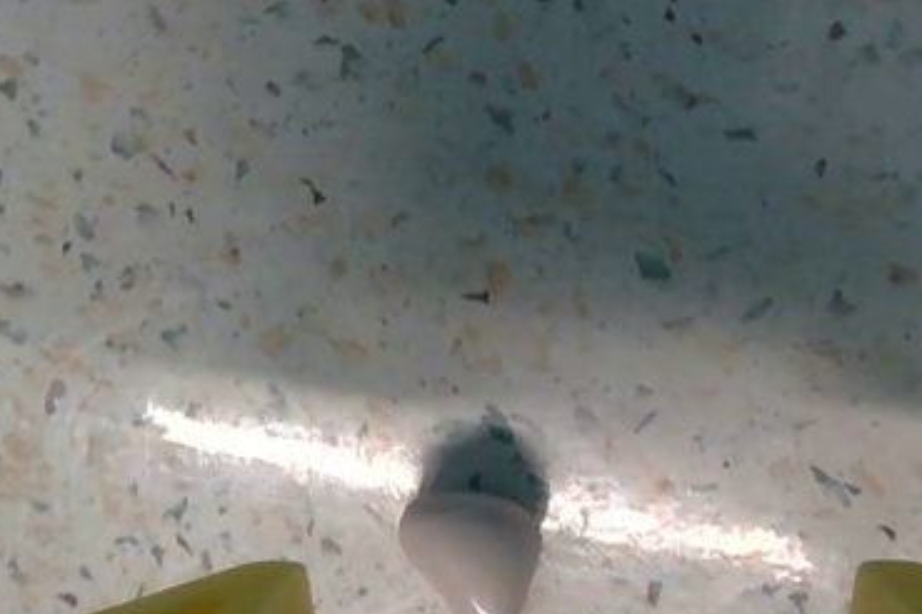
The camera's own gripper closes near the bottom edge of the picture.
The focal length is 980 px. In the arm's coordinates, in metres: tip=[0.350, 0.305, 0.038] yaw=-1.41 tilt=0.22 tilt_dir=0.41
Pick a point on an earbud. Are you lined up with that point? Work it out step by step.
Earbud: pixel (470, 542)
Going straight down, the gripper lands at: (590, 484)
Gap right in the image ≈ -0.014 m
Gap up in the image ≈ -0.003 m
Image right, in the arm's axes = (cos(yaw), sin(yaw)) = (cos(-1.41), sin(-1.41)) = (0.160, -0.987)
Image up, in the arm's axes = (-sin(yaw), cos(yaw)) = (0.987, 0.160)
Move = gap right * image right + gap up * image up = -0.014 * (0.160, -0.987) + (-0.003) * (0.987, 0.160) = (-0.005, 0.013) m
Goal = tip + move = (0.350, 0.305) + (-0.005, 0.013) = (0.345, 0.318) m
Distance to move = sqrt((-0.005)^2 + 0.013^2) = 0.014 m
Lined up (within 0.02 m)? 0.014 < 0.02, so yes
